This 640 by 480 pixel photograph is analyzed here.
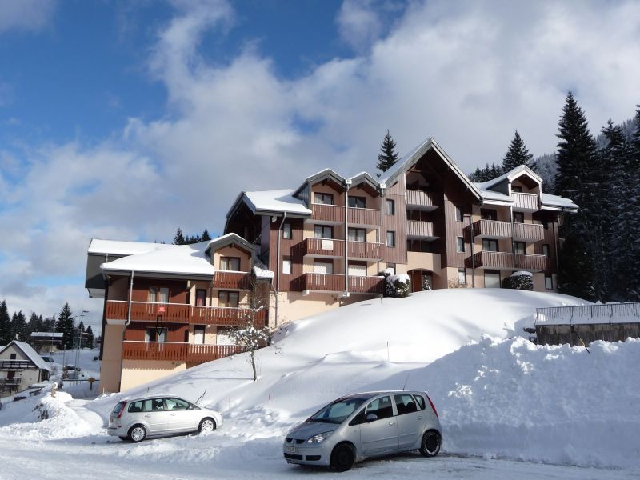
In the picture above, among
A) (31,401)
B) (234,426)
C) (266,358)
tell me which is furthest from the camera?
(31,401)

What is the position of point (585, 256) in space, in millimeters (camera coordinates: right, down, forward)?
(21987, 1360, 48969)

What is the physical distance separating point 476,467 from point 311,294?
103 ft

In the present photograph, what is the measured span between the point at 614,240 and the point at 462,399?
40.7 m

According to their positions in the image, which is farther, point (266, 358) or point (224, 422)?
point (266, 358)

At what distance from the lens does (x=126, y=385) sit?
37.2m

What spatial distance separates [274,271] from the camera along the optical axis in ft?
139

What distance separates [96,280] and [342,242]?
59.3 feet

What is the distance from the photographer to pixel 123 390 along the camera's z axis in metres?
36.7

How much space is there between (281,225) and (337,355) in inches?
652

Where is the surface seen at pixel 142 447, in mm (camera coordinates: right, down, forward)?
(-4968, 5794, 16484)

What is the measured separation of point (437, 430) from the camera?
14.0m

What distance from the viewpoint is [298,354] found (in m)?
31.3

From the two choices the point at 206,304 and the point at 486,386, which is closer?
the point at 486,386

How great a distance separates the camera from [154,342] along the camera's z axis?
3756 cm

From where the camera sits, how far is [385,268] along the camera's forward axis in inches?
1794

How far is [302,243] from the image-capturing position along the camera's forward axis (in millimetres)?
43250

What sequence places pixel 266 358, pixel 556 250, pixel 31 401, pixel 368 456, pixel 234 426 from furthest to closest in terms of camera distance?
pixel 556 250 > pixel 31 401 > pixel 266 358 > pixel 234 426 > pixel 368 456

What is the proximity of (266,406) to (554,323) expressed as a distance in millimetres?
15609

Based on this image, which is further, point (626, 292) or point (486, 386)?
point (626, 292)

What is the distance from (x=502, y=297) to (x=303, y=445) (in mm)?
30186

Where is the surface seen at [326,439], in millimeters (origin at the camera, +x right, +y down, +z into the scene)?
(143, 4185, 12383)

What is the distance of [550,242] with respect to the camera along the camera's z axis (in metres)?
50.1
